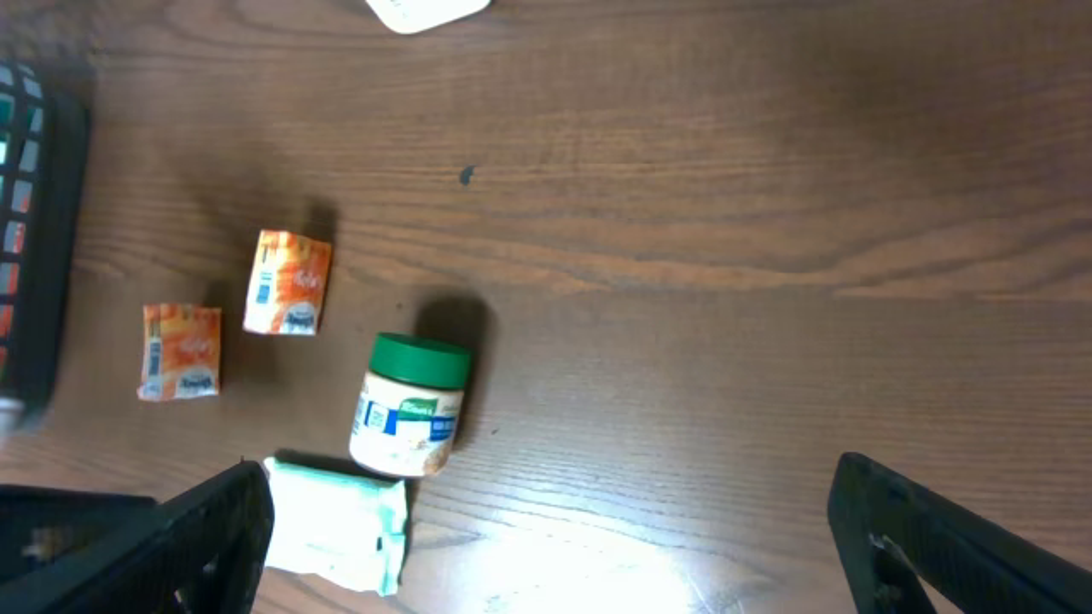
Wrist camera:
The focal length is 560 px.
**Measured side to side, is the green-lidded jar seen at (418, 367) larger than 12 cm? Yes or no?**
no

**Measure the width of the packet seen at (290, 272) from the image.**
5.1 cm

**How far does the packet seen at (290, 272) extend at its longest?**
7.3 cm

